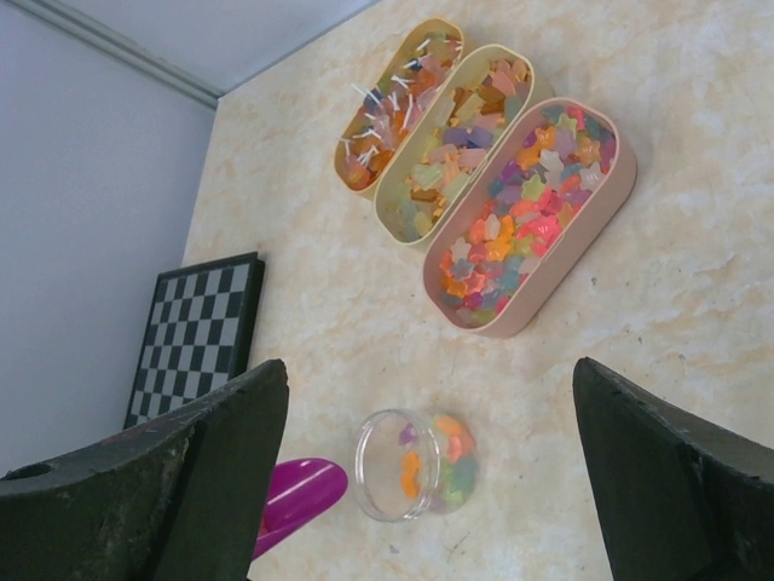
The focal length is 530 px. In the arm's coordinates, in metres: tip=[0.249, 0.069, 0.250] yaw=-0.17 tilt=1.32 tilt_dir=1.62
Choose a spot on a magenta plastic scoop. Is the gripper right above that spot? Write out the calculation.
Magenta plastic scoop: at (310, 478)
Going straight down, the gripper lands at: (681, 436)
Error right in the image: about -0.221 m
Error up in the image: about -0.023 m
Image right, in the arm's axes = (cos(yaw), sin(yaw)) = (cos(-0.17), sin(-0.17)) = (0.986, -0.169)
Image up, in the arm's axes = (-sin(yaw), cos(yaw)) = (0.169, 0.986)
Move = error right * image right + error up * image up = -0.221 * (0.986, -0.169) + (-0.023) * (0.169, 0.986) = (-0.222, 0.015) m
New position = tip + move = (0.249, 0.069) + (-0.222, 0.015) = (0.027, 0.084) m
Length of the move = sqrt((-0.222)^2 + 0.015^2) = 0.223 m
Lined up (within 0.02 m)? 0.223 >= 0.02, so no
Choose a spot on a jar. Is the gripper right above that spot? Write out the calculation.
Jar: at (416, 466)
Going straight down, the gripper lands at: (681, 436)
Error right in the image: about -0.177 m
Error up in the image: about -0.013 m
Image right, in the arm's axes = (cos(yaw), sin(yaw)) = (cos(-0.17), sin(-0.17)) = (0.986, -0.169)
Image up, in the arm's axes = (-sin(yaw), cos(yaw)) = (0.169, 0.986)
Move = error right * image right + error up * image up = -0.177 * (0.986, -0.169) + (-0.013) * (0.169, 0.986) = (-0.177, 0.017) m
New position = tip + move = (0.249, 0.069) + (-0.177, 0.017) = (0.072, 0.086) m
Length of the move = sqrt((-0.177)^2 + 0.017^2) = 0.178 m
Lined up (within 0.02 m)? 0.178 >= 0.02, so no
